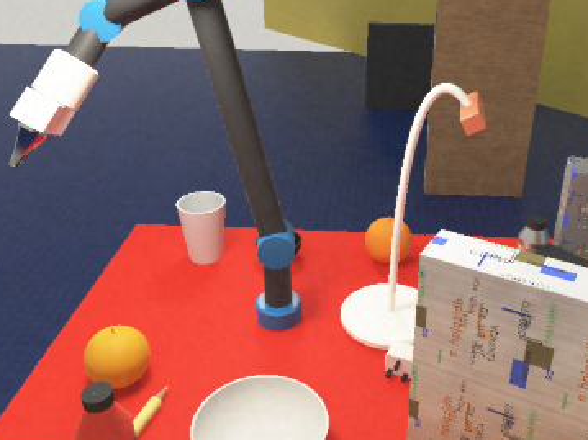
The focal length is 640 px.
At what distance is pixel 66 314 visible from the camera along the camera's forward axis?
2.225 m

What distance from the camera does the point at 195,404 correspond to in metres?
0.854

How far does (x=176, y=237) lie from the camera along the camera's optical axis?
4.053 ft

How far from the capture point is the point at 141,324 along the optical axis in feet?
3.301

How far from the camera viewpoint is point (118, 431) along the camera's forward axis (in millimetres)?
662

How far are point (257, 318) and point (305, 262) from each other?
191 millimetres

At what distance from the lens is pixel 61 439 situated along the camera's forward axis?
81.4 cm

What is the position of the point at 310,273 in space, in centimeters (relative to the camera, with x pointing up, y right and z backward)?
(-9.3, 2.9, -111.3)

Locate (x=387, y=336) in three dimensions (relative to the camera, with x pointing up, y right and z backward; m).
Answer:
(-0.169, 0.136, -0.931)

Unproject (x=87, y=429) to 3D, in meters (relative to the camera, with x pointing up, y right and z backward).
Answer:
(-0.205, -0.201, -0.655)

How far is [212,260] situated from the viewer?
3.776 feet

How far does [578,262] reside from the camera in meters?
0.986

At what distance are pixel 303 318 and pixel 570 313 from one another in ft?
1.772

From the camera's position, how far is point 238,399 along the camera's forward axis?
81.8 cm

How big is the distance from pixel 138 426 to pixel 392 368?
33.5 cm
